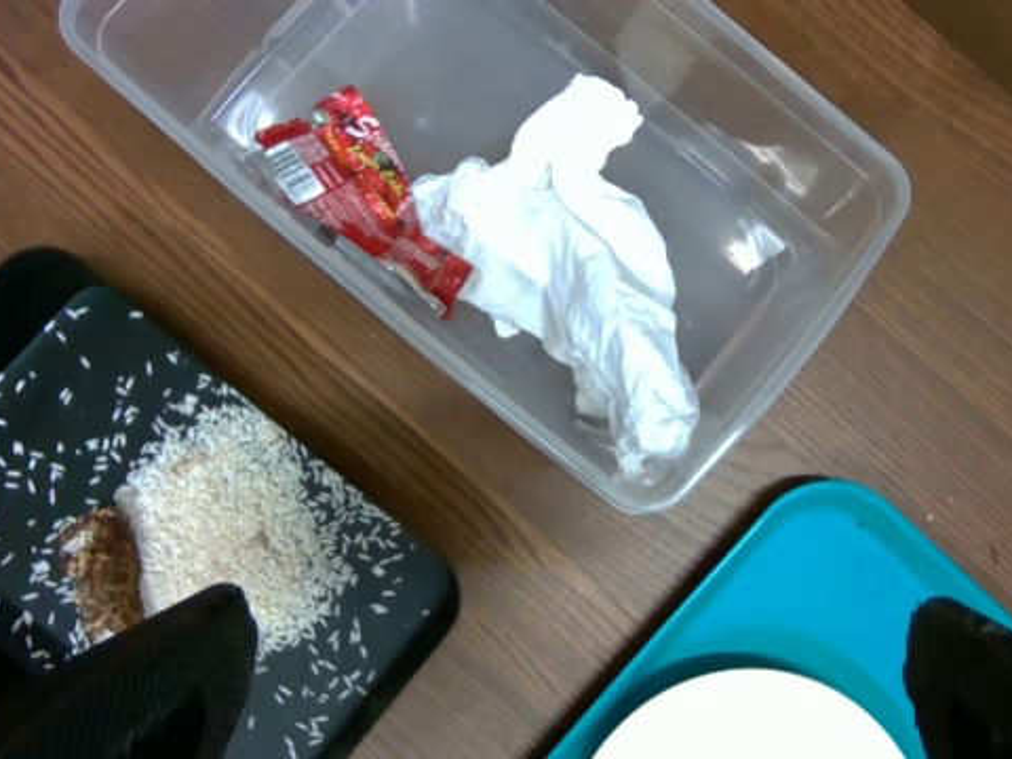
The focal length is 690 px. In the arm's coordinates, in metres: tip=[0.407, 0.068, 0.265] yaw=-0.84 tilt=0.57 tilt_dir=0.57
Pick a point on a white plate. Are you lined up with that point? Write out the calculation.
White plate: at (738, 713)
Going straight down, the gripper lands at: (530, 501)
Gap right in the image ≈ 0.110 m
Gap up in the image ≈ -0.111 m
Image right, in the arm's axes = (cos(yaw), sin(yaw)) = (cos(-0.84), sin(-0.84)) = (0.667, -0.745)
Image up, in the arm's axes = (-sin(yaw), cos(yaw)) = (0.745, 0.667)
Move = gap right × image right + gap up × image up = 0.110 × (0.667, -0.745) + (-0.111) × (0.745, 0.667) = (-0.009, -0.156) m
New position = tip + move = (0.407, 0.068) + (-0.009, -0.156) = (0.398, -0.088) m
Distance to move = √((-0.009)² + (-0.156)²) = 0.156 m
Lined up (within 0.02 m)? 0.156 ≥ 0.02, so no
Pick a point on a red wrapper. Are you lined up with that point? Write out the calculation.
Red wrapper: at (336, 167)
Going straight down, the gripper lands at: (530, 501)
Gap right in the image ≈ -0.103 m
Gap up in the image ≈ 0.169 m
Image right, in the arm's axes = (cos(yaw), sin(yaw)) = (cos(-0.84), sin(-0.84)) = (0.667, -0.745)
Image up, in the arm's axes = (-sin(yaw), cos(yaw)) = (0.745, 0.667)
Move = gap right × image right + gap up × image up = -0.103 × (0.667, -0.745) + 0.169 × (0.745, 0.667) = (0.057, 0.189) m
New position = tip + move = (0.407, 0.068) + (0.057, 0.189) = (0.464, 0.257) m
Distance to move = √(0.057² + 0.189²) = 0.197 m
Lined up (within 0.02 m)? 0.197 ≥ 0.02, so no
